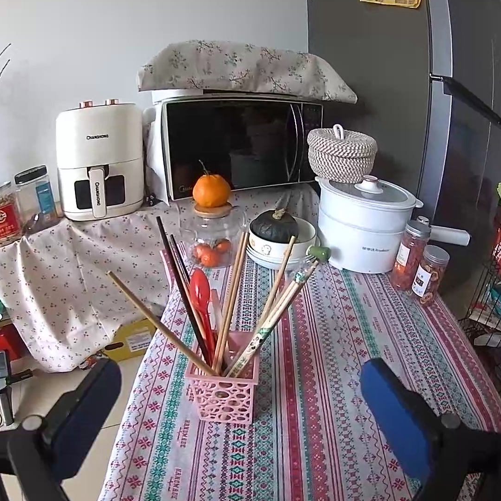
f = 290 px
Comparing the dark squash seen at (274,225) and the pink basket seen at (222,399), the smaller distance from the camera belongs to the pink basket.
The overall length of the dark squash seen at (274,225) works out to 10 centimeters.
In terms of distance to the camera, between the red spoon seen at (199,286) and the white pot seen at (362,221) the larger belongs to the white pot.
